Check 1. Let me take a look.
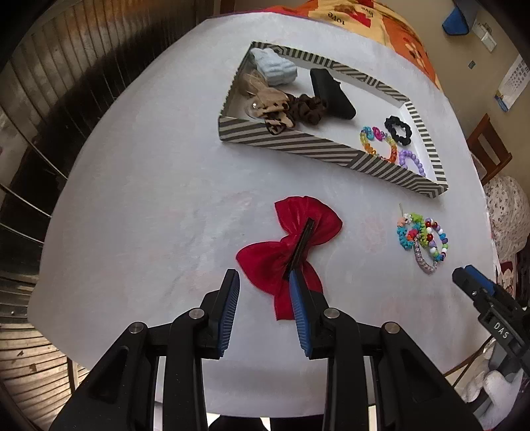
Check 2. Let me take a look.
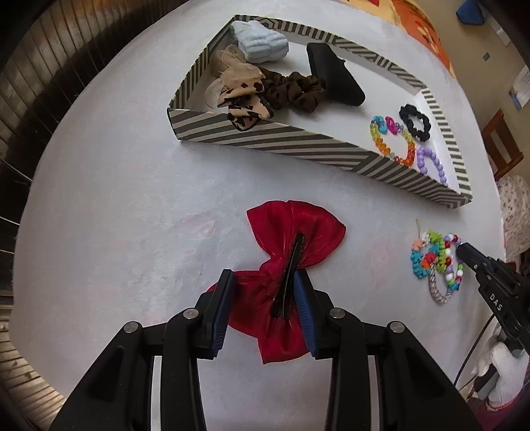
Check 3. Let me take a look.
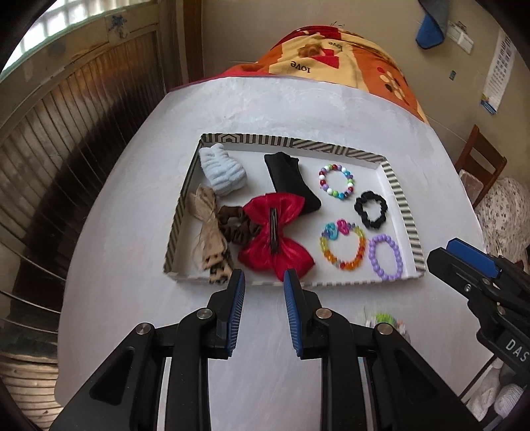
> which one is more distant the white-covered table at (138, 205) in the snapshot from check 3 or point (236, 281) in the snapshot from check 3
white-covered table at (138, 205) in the snapshot from check 3
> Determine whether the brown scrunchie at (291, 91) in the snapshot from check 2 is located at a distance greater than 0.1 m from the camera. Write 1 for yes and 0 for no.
1
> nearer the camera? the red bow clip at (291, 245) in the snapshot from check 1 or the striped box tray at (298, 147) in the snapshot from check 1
red bow clip
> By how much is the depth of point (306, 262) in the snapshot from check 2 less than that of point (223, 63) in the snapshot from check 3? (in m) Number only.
0.484
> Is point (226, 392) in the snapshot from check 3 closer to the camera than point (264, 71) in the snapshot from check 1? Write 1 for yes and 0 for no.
1
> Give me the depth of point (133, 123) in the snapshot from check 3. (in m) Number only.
0.431
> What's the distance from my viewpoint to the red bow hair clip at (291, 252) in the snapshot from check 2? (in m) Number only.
0.128
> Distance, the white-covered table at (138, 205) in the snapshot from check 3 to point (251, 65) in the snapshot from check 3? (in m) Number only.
0.431
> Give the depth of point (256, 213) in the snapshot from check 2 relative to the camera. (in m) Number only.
0.137
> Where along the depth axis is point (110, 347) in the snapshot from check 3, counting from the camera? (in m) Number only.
0.160
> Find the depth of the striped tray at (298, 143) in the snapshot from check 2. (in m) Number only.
0.133
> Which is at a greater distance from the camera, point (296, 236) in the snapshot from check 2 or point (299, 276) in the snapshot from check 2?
point (296, 236) in the snapshot from check 2
